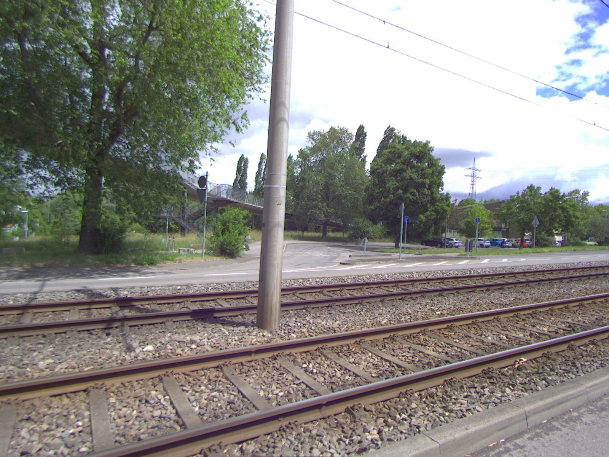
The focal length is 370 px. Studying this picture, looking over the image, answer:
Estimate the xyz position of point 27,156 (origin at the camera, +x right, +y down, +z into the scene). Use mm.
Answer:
(-9873, -2467, 13414)

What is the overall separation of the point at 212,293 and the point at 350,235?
49.5m

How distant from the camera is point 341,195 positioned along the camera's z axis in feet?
182

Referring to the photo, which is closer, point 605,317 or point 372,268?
point 605,317

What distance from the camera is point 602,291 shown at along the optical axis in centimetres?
952

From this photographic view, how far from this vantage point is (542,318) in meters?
6.86

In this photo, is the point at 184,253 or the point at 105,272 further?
the point at 184,253

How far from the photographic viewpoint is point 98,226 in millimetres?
16639

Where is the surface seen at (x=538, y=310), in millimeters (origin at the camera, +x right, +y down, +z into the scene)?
(4707, 1580, 7512)

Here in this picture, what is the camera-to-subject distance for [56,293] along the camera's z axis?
22.8ft

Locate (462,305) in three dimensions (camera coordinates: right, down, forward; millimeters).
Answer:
(3184, 1478, 7523)

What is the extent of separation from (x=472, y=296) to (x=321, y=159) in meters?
42.3

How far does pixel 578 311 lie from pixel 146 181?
14115mm

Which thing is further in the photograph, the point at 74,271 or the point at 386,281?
the point at 74,271

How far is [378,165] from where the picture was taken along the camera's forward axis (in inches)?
1539

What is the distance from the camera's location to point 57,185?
49.8ft

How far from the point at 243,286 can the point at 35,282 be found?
491cm

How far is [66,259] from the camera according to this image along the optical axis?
1369 centimetres

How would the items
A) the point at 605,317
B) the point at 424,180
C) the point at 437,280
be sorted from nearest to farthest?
the point at 605,317, the point at 437,280, the point at 424,180

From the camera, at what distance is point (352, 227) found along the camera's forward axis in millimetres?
56648

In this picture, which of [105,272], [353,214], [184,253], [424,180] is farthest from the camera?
[353,214]

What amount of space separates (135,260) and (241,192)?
16709 millimetres

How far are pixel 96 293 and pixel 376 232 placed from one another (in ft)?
172
